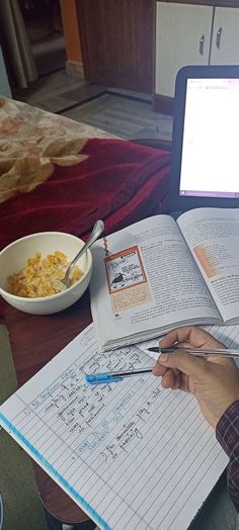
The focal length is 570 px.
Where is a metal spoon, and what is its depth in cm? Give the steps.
Pixel: (84, 249)
Edges: (62, 282), (102, 222)
Apparent size = sqrt((102 - 62)^2 + (282 - 222)^2) = 72 px
Physical size: about 13.1 cm
Distance = focal length * physical size / apparent size = 570 * 13.1 / 72 = 103.7 cm
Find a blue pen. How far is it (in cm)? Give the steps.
Pixel: (113, 376)
Edges: (86, 380), (151, 370)
Apparent size = sqrt((151 - 86)^2 + (380 - 370)^2) = 66 px
Physical size: about 10.1 cm
Distance = focal length * physical size / apparent size = 570 * 10.1 / 66 = 87.2 cm
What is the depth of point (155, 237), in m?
1.078
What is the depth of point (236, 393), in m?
0.811
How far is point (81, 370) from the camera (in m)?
0.897
